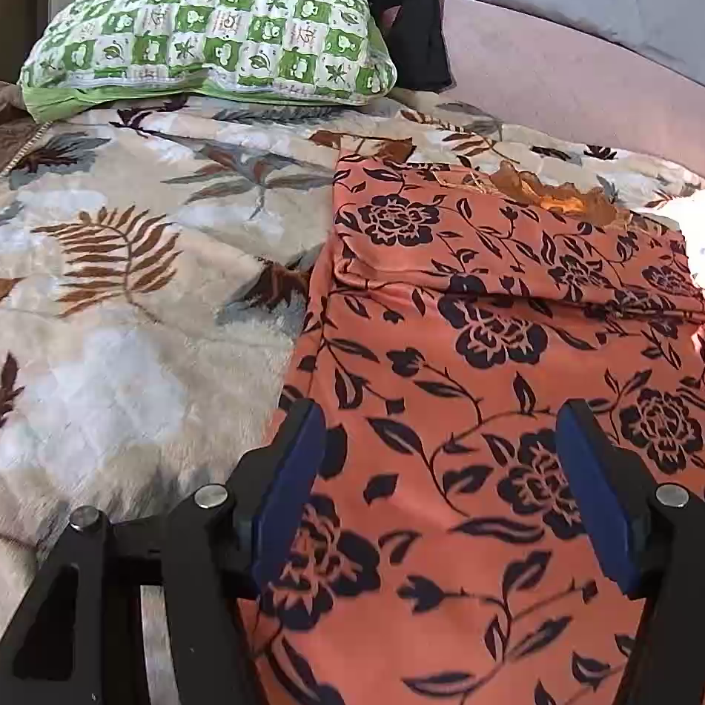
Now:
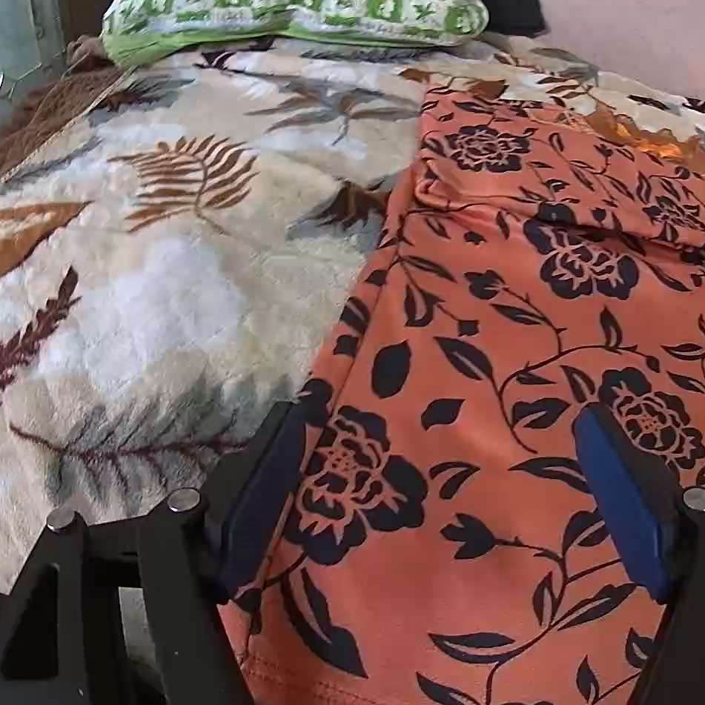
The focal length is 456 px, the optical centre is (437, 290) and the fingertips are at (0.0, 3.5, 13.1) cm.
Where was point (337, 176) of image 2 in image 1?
[258, 255]
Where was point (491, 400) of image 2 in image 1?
[423, 472]
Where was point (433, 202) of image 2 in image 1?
[352, 281]
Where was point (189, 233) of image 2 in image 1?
[124, 323]
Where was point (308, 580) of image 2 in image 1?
[289, 648]
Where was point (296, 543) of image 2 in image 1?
[273, 616]
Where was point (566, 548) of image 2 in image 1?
[506, 593]
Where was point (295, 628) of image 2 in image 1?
[286, 689]
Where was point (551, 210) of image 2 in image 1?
[462, 282]
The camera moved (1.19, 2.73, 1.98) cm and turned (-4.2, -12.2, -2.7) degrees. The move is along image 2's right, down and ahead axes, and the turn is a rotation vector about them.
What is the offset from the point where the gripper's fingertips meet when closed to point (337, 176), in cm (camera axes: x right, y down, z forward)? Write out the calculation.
In image 1: (258, 255)
Lens distortion: small
Without the rotation = (258, 255) rotated by (4.2, 12.2, 2.7) degrees = (364, 218)
Shift in y = 218 − 176 = 42 px
Pixels from centre = 218 − 290 = -72 px
Depth = (focal length × move down − pixels from centre × move ahead) / shift = (456 × 2.73 − (-72) × 1.98) / 42 = (1244.88 − (-142.56)) / 42 = 1387.44 / 42 = 33.0 cm
Right of the camera ≈ -7.5 cm
Down from the camera ≈ -8.6 cm
From the fingertips = (right, down, depth) − fingertips = (-7.5, -8.6, 33.0) − (0.0, 3.5, 13.1) = (-7.5, -12.1, 19.9) cm
If I closed now, would that point be between the fingertips? no
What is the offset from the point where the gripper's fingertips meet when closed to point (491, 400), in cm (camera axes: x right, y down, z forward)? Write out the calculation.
In image 1: (423, 472)
Lens distortion: too large to triangulate
Estimated depth ≈ 20.5 cm
Right of the camera ≈ 2.5 cm
Down from the camera ≈ 5.1 cm
From the fingertips = (right, down, depth) − fingertips = (2.5, 5.1, 20.5) − (0.0, 3.5, 13.1) = (2.5, 1.6, 7.4) cm
If I closed now, would that point be between the fingertips? no
